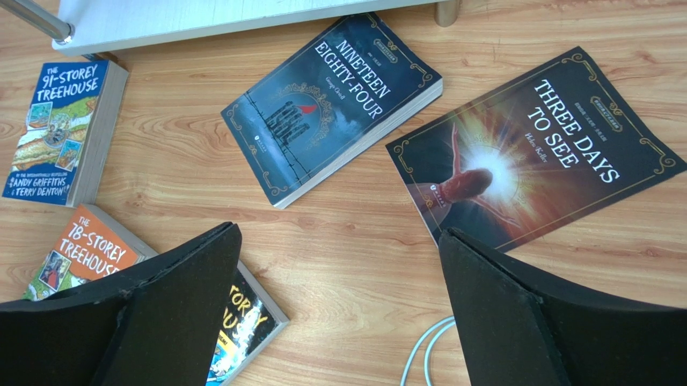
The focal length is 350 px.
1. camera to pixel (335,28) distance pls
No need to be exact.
16 inches from the camera.
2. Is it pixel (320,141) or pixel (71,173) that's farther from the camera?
Pixel (71,173), by depth.
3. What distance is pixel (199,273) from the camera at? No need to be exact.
The depth is 4 inches.
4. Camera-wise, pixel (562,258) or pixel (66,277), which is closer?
Pixel (562,258) is closer to the camera.
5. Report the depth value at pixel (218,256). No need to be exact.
It's about 5 inches away.
